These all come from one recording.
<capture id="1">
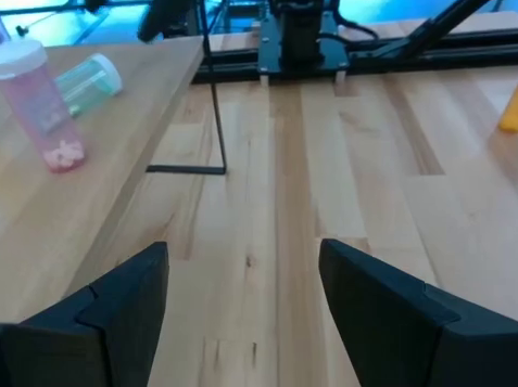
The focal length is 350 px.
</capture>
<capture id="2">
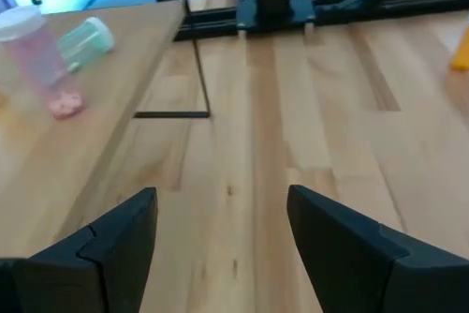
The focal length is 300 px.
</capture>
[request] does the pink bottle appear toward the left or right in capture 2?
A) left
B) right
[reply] A
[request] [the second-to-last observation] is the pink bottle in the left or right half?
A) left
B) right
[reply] A
